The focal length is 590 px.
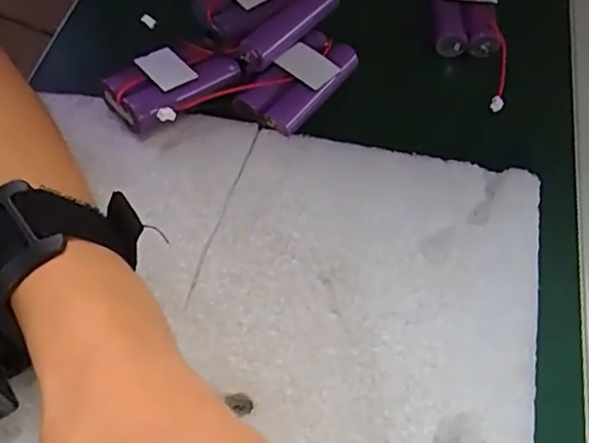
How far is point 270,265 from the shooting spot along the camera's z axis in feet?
0.86

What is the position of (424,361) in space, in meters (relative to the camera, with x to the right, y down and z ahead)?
(0.053, 0.057, 0.241)

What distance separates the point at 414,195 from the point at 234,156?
91 mm

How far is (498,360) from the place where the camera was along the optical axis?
241 mm

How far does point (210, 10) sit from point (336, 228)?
162 mm

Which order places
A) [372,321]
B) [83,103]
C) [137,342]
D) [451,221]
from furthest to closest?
[83,103]
[451,221]
[372,321]
[137,342]

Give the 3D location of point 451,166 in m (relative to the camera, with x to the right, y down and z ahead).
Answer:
(0.078, -0.027, 0.291)

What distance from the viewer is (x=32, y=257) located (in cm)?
19.4

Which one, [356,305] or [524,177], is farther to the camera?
[524,177]

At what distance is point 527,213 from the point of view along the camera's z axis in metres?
0.28

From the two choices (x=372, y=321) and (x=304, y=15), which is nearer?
(x=372, y=321)

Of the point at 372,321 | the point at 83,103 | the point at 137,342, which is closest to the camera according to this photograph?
the point at 137,342

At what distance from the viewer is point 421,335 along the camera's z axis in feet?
0.81

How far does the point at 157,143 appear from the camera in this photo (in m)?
0.29

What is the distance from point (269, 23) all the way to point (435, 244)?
0.504 feet

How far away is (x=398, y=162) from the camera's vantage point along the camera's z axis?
29.5 centimetres

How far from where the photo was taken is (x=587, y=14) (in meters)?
0.38

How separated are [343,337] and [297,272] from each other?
0.04 meters

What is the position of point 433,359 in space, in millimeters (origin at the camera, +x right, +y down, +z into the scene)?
(57, 57, 241)

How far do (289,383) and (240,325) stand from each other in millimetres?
32

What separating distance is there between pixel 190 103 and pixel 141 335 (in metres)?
0.15

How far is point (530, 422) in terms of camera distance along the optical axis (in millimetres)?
228

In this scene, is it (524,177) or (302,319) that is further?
(524,177)
